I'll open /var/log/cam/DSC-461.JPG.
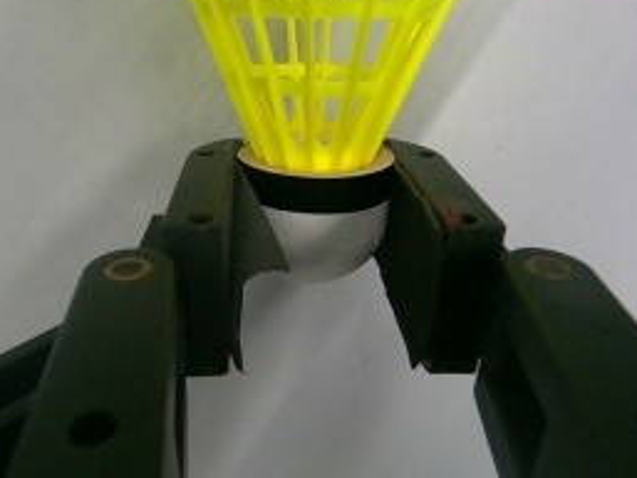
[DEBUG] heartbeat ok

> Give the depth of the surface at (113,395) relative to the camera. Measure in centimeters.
5
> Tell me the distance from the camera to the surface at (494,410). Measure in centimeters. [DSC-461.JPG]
8
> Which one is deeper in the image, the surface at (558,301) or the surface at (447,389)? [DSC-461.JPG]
surface at (447,389)
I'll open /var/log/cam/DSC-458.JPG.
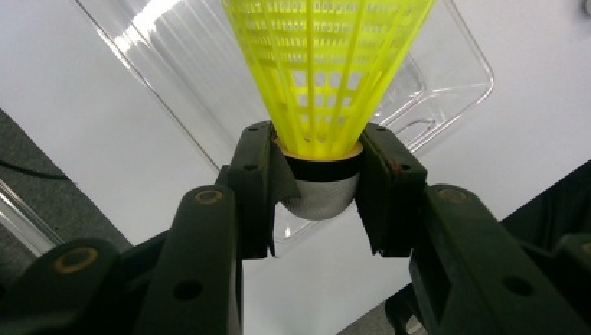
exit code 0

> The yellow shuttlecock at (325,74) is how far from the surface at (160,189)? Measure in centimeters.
21
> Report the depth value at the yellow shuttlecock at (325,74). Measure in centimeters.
8
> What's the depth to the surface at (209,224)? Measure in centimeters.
7
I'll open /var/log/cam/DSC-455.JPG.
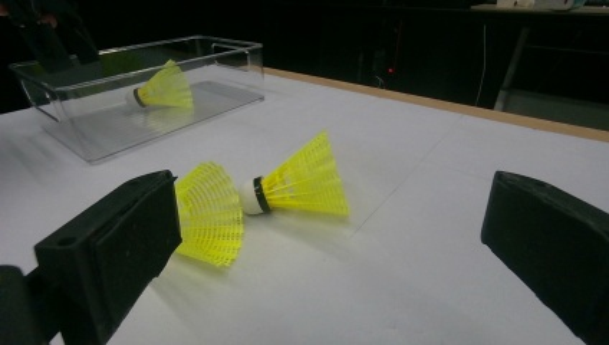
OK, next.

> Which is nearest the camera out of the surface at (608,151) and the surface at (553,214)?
surface at (553,214)
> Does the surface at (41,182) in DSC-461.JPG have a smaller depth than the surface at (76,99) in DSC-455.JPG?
Yes
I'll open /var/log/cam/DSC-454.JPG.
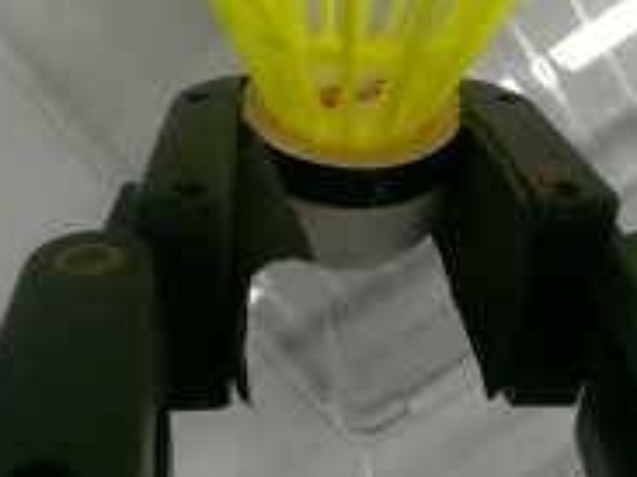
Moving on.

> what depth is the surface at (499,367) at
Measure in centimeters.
9
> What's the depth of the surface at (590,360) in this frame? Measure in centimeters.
9
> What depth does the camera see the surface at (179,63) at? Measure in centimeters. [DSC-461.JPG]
11
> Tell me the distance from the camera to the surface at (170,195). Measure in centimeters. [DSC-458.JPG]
25
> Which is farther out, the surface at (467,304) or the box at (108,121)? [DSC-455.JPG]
box at (108,121)
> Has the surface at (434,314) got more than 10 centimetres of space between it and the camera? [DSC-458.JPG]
No
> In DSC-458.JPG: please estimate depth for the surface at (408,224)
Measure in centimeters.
8
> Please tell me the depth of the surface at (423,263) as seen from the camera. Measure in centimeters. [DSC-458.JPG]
8
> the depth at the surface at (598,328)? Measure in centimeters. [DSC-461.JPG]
6
